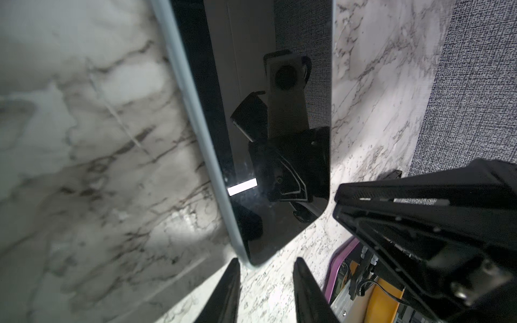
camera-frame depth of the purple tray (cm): 24.6
